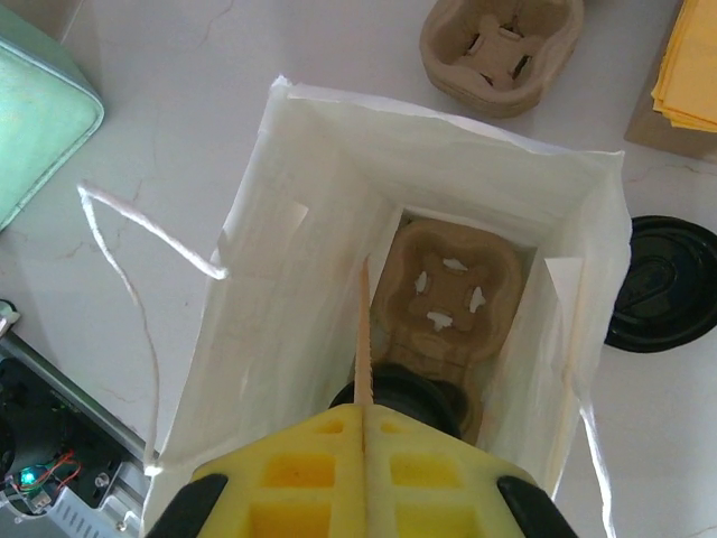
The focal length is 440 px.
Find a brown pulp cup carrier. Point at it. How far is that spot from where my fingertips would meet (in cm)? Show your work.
Where the fingertips would meet: pixel (362, 426), depth ≈ 9.4 cm
Brown pulp cup carrier: pixel (491, 53), depth ≈ 36.3 cm
Ahead = object depth − fingertip depth = 36.3 − 9.4 = 26.9 cm
Right of the fingertips ≈ 11.1 cm
Down from the fingertips ≈ -21.3 cm
Total distance = √(ahead² + right² + down²) = √(26.9² + 11.1² + (-21.3)²) = 36.1 cm
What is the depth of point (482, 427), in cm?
33.3
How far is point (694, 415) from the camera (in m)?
0.334
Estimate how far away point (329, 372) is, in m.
0.309
